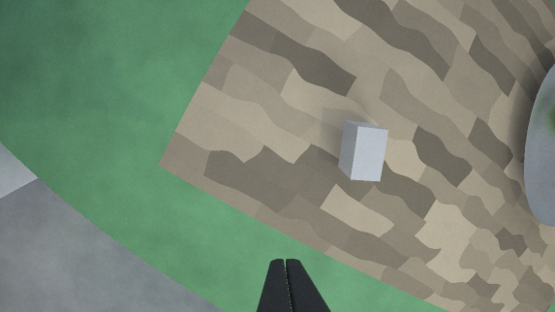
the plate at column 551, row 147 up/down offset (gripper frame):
Up by 1.7 cm.
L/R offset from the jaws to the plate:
Right by 29.6 cm.
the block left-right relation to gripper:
Right.
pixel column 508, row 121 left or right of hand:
Right.
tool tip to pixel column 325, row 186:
14.0 cm.
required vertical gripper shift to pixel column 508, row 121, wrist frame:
Up by 3.9 cm.
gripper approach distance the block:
9.9 cm.
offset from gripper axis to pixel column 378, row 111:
Right by 8.3 cm and up by 4.0 cm.
